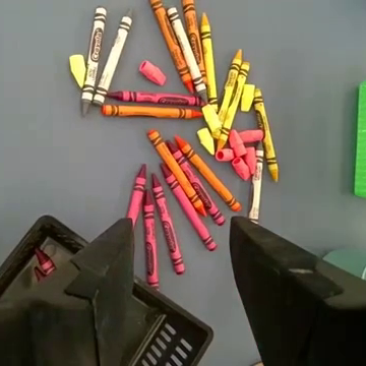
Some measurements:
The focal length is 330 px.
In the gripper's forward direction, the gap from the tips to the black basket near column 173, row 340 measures 0.106 m.
